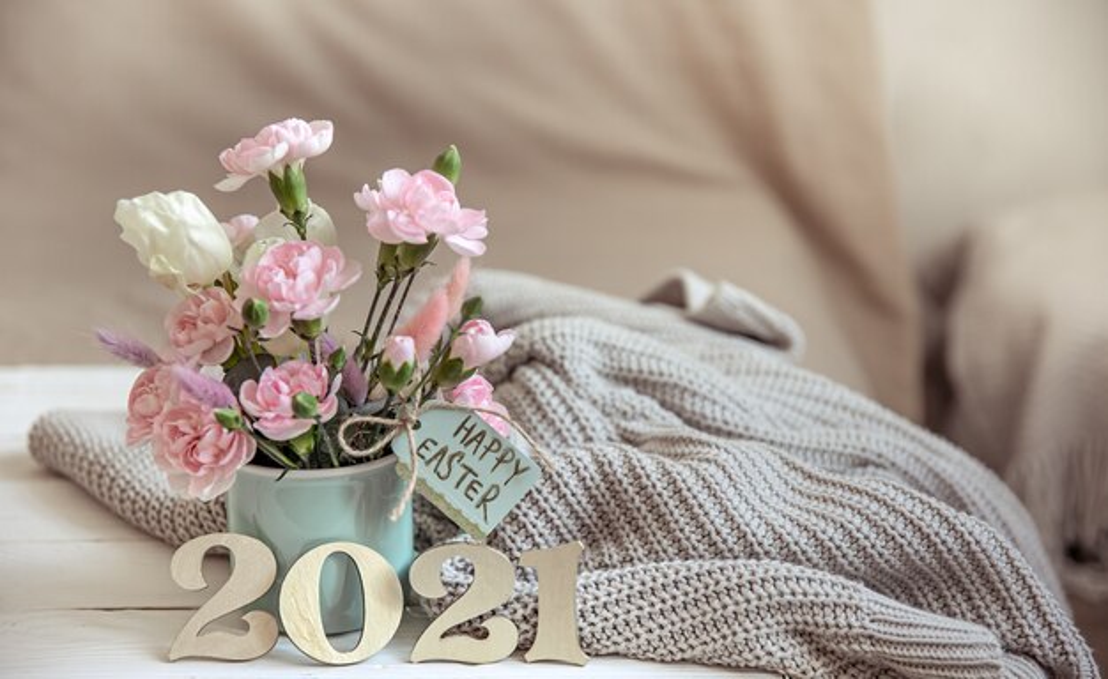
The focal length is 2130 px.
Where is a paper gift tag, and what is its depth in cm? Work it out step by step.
Location: (466, 469)
Edge pixels: (402, 434), (519, 501)
Apparent size = sqrt((519 - 402)^2 + (501 - 434)^2) = 135 px
Actual size ≈ 6.6 cm
Depth = focal length * actual size / apparent size = 2130 * 6.6 / 135 = 104.1 cm
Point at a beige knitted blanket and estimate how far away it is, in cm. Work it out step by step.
Location: (721, 495)
Edge pixels: (48, 416), (1057, 584)
Apparent size = sqrt((1057 - 48)^2 + (584 - 416)^2) = 1023 px
Actual size ≈ 53.4 cm
Depth = focal length * actual size / apparent size = 2130 * 53.4 / 1023 = 111.2 cm
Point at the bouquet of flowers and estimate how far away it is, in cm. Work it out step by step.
Location: (282, 317)
Edge pixels: (130, 395), (487, 232)
Apparent size = sqrt((487 - 130)^2 + (395 - 232)^2) = 392 px
Actual size ≈ 18.6 cm
Depth = focal length * actual size / apparent size = 2130 * 18.6 / 392 = 101.1 cm
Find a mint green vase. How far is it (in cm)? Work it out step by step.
Location: (324, 522)
Edge pixels: (227, 494), (413, 556)
Apparent size = sqrt((413 - 227)^2 + (556 - 494)^2) = 196 px
Actual size ≈ 9.6 cm
Depth = focal length * actual size / apparent size = 2130 * 9.6 / 196 = 104.3 cm
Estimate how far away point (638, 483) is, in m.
1.11
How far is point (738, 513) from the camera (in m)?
1.09
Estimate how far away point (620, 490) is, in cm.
111.3
